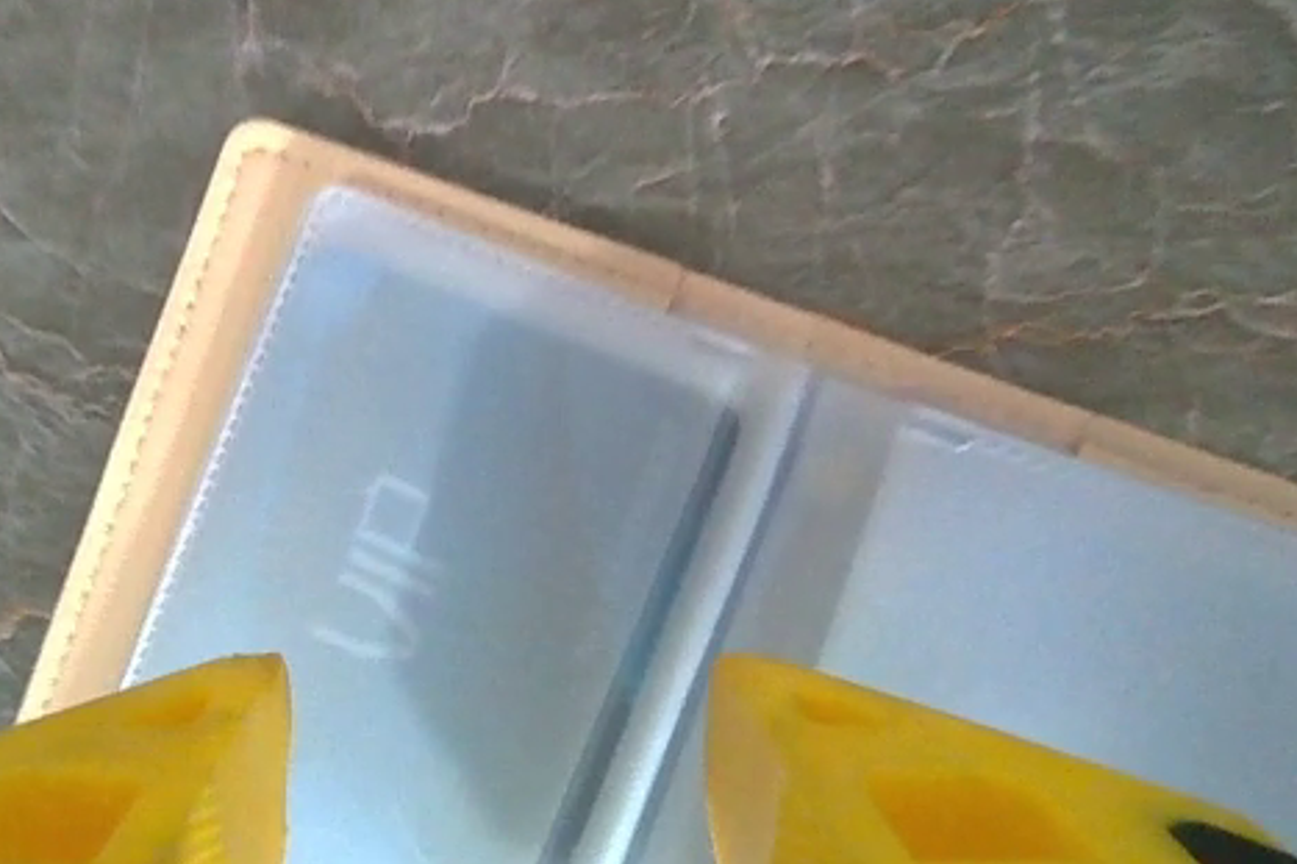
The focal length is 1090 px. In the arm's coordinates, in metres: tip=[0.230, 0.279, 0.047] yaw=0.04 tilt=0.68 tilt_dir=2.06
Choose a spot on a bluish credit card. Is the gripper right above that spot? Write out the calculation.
Bluish credit card: at (542, 532)
Going straight down, the gripper lands at: (579, 657)
Offset right in the picture ≈ -0.004 m
Offset up in the picture ≈ 0.013 m
Picture right, in the arm's axes = (cos(yaw), sin(yaw)) = (cos(0.04), sin(0.04)) = (0.999, 0.040)
Picture up, in the arm's axes = (-sin(yaw), cos(yaw)) = (-0.040, 0.999)
Move = offset right × picture right + offset up × picture up = -0.004 × (0.999, 0.040) + 0.013 × (-0.040, 0.999) = (-0.005, 0.013) m
Goal = tip + move = (0.230, 0.279) + (-0.005, 0.013) = (0.225, 0.292) m
Length of the move = √((-0.005)² + 0.013²) = 0.014 m
Lined up (within 0.02 m)? 0.014 < 0.02, so yes
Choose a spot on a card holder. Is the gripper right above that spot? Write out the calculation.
Card holder: at (223, 309)
Going straight down, the gripper lands at: (579, 657)
Offset right in the picture ≈ -0.044 m
Offset up in the picture ≈ 0.040 m
Picture right, in the arm's axes = (cos(yaw), sin(yaw)) = (cos(0.04), sin(0.04)) = (0.999, 0.040)
Picture up, in the arm's axes = (-sin(yaw), cos(yaw)) = (-0.040, 0.999)
Move = offset right × picture right + offset up × picture up = -0.044 × (0.999, 0.040) + 0.040 × (-0.040, 0.999) = (-0.046, 0.038) m
Goal = tip + move = (0.230, 0.279) + (-0.046, 0.038) = (0.184, 0.317) m
Length of the move = √((-0.046)² + 0.038²) = 0.060 m
Lined up (within 0.02 m)? 0.060 ≥ 0.02, so no
